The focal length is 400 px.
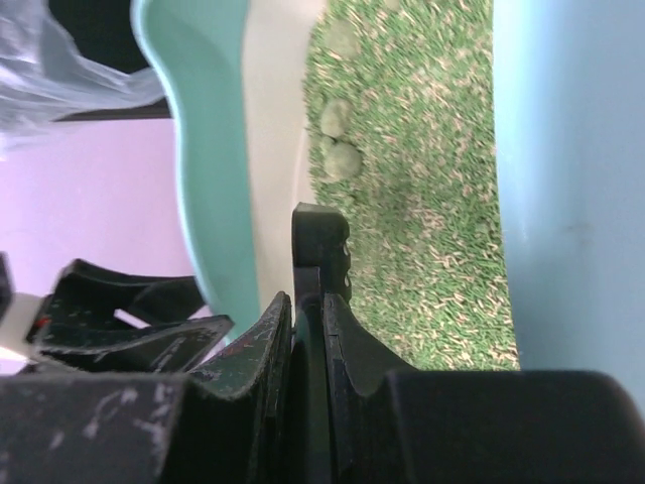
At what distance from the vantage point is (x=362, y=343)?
3.69 inches

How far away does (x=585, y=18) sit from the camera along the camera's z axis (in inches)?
2.85

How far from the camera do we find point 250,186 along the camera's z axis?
35.1 cm

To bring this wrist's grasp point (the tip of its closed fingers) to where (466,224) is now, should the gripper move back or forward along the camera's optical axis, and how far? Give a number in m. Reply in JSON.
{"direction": "forward", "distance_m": 0.096}

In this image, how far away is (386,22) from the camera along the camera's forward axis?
0.928 ft

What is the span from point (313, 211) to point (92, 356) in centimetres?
18.5

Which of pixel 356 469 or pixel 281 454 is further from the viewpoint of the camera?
pixel 281 454

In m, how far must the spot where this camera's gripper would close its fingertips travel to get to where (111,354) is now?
0.19

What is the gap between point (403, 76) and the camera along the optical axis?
11.62 inches

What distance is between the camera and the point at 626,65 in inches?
2.88

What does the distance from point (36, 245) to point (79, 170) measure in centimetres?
13.8

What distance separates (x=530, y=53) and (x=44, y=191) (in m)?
0.74

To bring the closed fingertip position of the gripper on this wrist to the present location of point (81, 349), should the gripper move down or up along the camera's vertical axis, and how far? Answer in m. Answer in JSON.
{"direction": "down", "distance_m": 0.047}

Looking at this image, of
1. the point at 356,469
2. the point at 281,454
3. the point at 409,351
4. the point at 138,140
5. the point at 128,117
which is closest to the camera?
the point at 356,469

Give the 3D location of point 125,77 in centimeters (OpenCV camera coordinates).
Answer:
(-14.1, -12.0, 28.0)

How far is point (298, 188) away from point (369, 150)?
3.25 inches

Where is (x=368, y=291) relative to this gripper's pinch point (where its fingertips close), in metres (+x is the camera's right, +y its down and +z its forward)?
(0.044, 0.021, 0.196)

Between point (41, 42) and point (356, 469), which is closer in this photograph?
point (356, 469)

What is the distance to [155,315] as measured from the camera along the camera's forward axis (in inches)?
13.42

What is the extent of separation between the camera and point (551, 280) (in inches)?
3.21

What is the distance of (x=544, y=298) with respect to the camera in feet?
0.27

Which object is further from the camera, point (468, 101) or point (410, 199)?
point (410, 199)

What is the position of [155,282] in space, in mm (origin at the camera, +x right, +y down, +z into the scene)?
(-139, 31, 328)

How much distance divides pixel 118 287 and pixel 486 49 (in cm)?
31.8

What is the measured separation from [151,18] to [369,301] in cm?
26.8

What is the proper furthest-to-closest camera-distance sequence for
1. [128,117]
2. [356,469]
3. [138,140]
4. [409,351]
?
[138,140]
[128,117]
[409,351]
[356,469]

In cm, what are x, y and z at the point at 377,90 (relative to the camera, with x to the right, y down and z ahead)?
(4.4, -12.5, 31.7)
